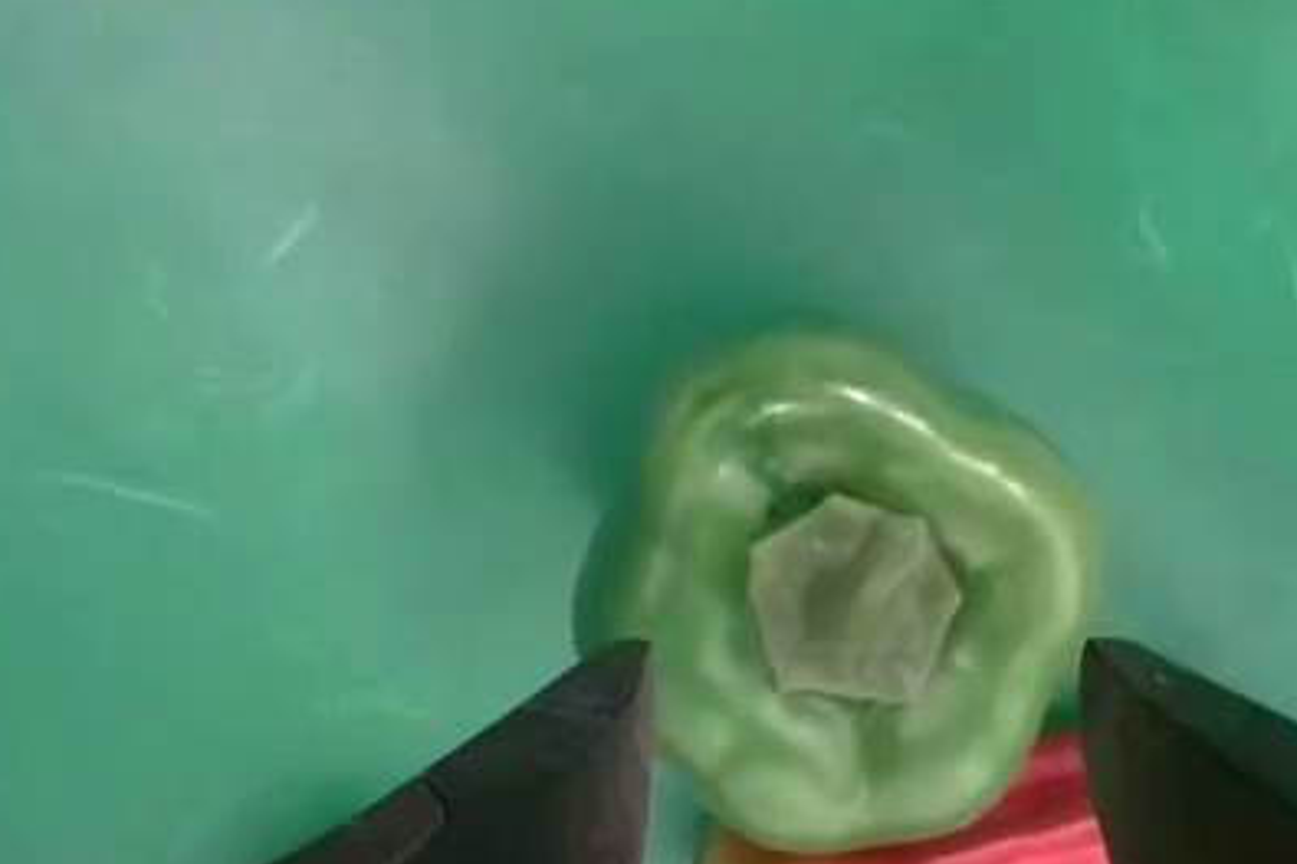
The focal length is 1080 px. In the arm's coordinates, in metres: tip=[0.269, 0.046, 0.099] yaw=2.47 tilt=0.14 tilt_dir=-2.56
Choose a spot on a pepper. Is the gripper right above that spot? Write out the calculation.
Pepper: pixel (858, 573)
Going straight down, the gripper lands at: (857, 593)
Error right in the picture ≈ 0.000 m
Error up in the picture ≈ 0.003 m
Picture right, in the arm's axes = (cos(yaw), sin(yaw)) = (cos(2.47), sin(2.47)) = (-0.783, 0.622)
Picture up, in the arm's axes = (-sin(yaw), cos(yaw)) = (-0.622, -0.783)
Move = error right * picture right + error up * picture up = 0.000 * (-0.783, 0.622) + 0.003 * (-0.622, -0.783) = (-0.002, -0.002) m
Goal = tip + move = (0.269, 0.046) + (-0.002, -0.002) = (0.267, 0.044) m
Distance to move = sqrt((-0.002)^2 + (-0.002)^2) = 0.003 m
Lined up (within 0.02 m)? 0.003 < 0.02, so yes
